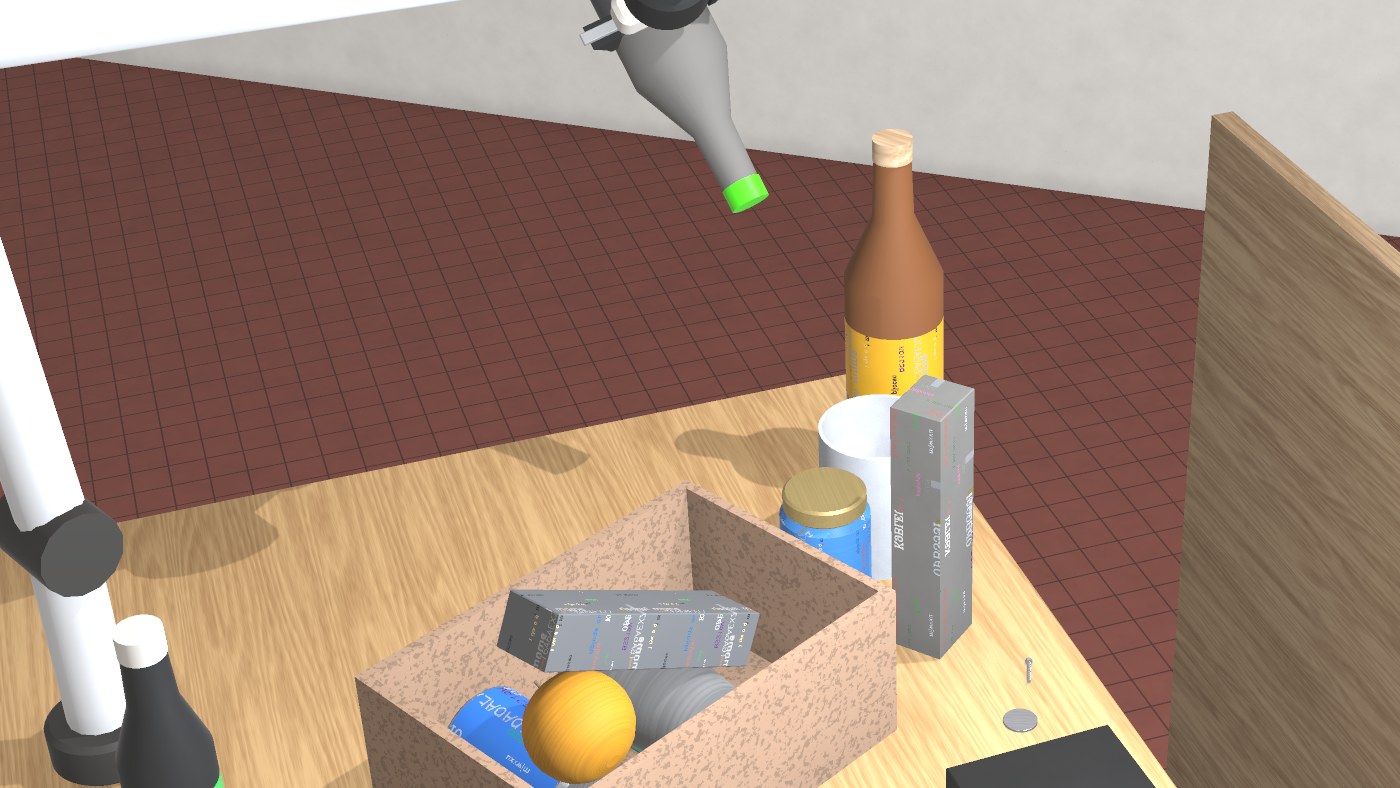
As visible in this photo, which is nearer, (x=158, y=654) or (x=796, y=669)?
(x=158, y=654)

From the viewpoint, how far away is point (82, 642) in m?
1.584

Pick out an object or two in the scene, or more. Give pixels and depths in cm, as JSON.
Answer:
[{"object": "box", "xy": [626, 629], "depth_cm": 149.2}, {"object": "coin", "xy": [1020, 720], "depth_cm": 163.8}]

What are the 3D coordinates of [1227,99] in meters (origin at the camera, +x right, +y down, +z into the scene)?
(0.838, -0.468, 3.758)

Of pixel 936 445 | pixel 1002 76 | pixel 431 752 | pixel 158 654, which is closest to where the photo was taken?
pixel 158 654

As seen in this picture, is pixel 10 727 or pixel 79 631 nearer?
pixel 79 631

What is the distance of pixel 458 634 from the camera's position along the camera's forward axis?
5.161 feet

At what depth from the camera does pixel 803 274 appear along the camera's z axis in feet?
12.344

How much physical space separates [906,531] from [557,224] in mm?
2353

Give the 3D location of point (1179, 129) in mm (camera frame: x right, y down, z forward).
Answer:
(774, -427, 3817)

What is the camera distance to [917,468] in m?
1.625

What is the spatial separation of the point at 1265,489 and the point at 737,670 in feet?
1.994

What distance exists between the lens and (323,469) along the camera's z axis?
335.6cm

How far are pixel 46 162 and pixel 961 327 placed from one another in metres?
1.733

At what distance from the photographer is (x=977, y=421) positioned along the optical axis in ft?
11.069

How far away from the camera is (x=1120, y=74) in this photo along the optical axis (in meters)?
3.807

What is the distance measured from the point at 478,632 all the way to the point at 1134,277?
90.36 inches

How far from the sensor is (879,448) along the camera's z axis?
1.827 metres
